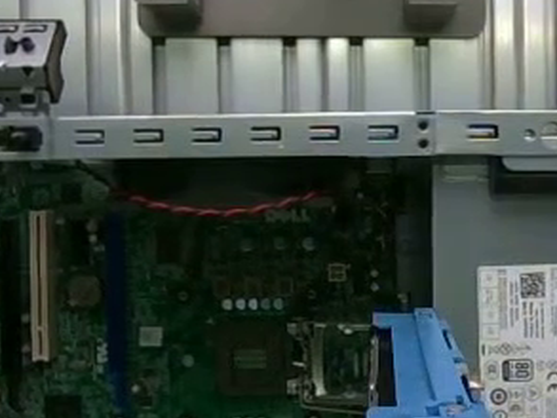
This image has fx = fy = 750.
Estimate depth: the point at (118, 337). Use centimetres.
Maybe 45.0 cm.
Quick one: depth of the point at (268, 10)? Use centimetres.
It's about 44.8 cm away.
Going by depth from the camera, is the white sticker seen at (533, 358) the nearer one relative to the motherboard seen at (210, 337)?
Yes
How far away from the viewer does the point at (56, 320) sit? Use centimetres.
45.4 cm or so.
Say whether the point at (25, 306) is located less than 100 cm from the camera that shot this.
Yes
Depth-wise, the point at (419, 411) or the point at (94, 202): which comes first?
The point at (419, 411), I think.
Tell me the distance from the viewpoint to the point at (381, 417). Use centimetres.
Close to 15.0 cm.
